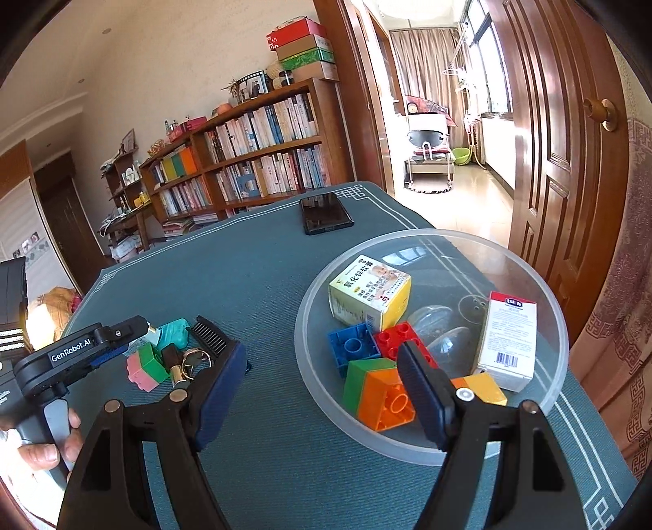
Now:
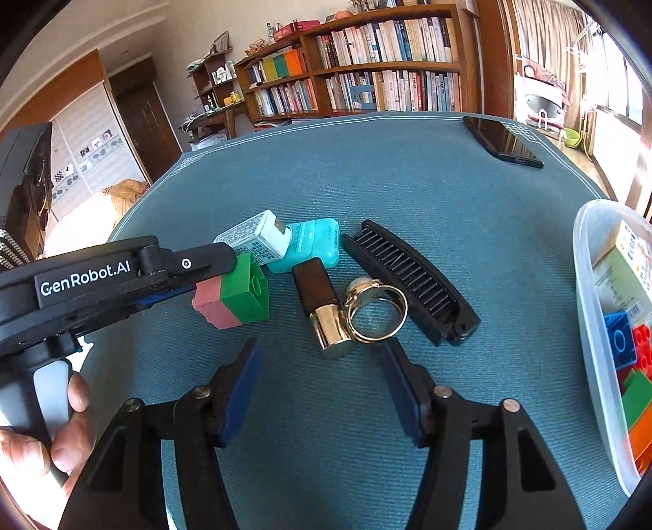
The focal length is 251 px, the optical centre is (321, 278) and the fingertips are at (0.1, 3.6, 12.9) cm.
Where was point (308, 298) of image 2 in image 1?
[167, 364]
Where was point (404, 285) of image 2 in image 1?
[210, 349]
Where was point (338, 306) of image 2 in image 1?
[179, 366]
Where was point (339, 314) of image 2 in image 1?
[179, 369]
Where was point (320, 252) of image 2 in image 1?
[174, 339]
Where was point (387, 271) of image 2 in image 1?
[203, 343]
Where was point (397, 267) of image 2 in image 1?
[209, 340]
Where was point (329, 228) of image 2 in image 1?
[180, 325]
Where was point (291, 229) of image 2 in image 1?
[161, 329]
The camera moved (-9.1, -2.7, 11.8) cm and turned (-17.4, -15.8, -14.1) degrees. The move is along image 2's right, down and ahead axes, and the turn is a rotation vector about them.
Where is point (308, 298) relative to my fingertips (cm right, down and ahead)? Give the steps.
Same point in image 1: (167, 364)
Lens distortion: too large to triangulate
Depth ≈ 13.3 cm
Right of the camera = (x - centre x) × depth / focal length = (308 - 321) × 13.3 / 251 = -0.7 cm
Down from the camera = (y - centre y) × depth / focal length = (298 - 278) × 13.3 / 251 = 1.1 cm
Offset = (right, down, depth) - fingertips = (-0.7, 1.1, 13.3) - (0.1, 3.6, 12.9) = (-0.8, -2.5, 0.4) cm
Between the fingers? no
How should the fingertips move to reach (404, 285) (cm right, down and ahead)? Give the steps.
Same point in image 1: (210, 349)
Lens distortion: too large to triangulate
Depth ≈ 13.0 cm
Right of the camera = (x - centre x) × depth / focal length = (404 - 321) × 13.0 / 251 = 4.3 cm
Down from the camera = (y - centre y) × depth / focal length = (285 - 278) × 13.0 / 251 = 0.4 cm
Offset = (right, down, depth) - fingertips = (4.3, 0.4, 13.0) - (0.1, 3.6, 12.9) = (4.2, -3.2, 0.1) cm
Between the fingers? no
